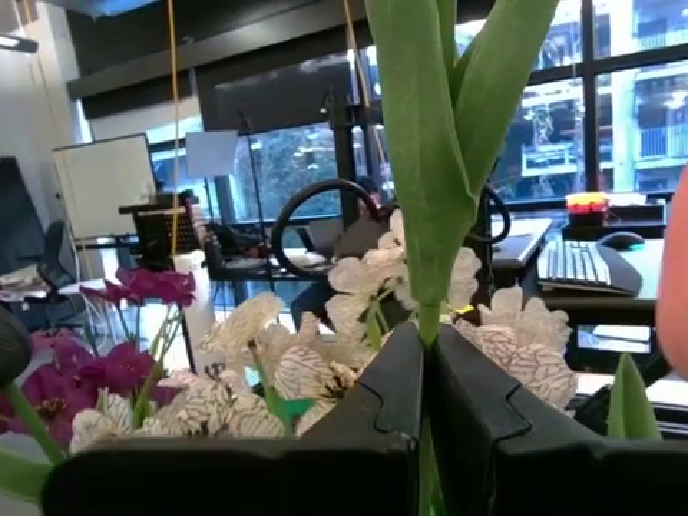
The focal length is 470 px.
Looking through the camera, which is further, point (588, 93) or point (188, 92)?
point (188, 92)

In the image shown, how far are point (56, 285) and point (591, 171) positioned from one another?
4.91 metres

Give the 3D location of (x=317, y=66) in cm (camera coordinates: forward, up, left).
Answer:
(406.0, 165.6, 21.7)

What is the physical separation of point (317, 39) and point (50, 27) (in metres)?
3.35

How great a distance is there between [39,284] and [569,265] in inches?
199.17

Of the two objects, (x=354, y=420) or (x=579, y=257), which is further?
(x=579, y=257)

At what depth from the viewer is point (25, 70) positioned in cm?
518.3

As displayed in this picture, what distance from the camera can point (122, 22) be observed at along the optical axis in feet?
16.56

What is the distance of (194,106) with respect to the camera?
15.661ft

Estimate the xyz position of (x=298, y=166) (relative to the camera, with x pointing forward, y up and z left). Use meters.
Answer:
(4.321, 0.833, 0.399)

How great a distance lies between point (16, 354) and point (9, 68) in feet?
20.44

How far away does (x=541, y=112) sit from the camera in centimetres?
334.9

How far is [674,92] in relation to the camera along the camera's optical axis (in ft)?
9.72

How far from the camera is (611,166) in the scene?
320.2 cm

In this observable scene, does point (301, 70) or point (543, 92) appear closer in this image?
point (543, 92)

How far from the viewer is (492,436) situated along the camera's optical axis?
5.9 cm

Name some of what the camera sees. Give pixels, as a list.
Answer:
- green stem (417, 172)

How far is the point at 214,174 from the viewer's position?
423.7cm
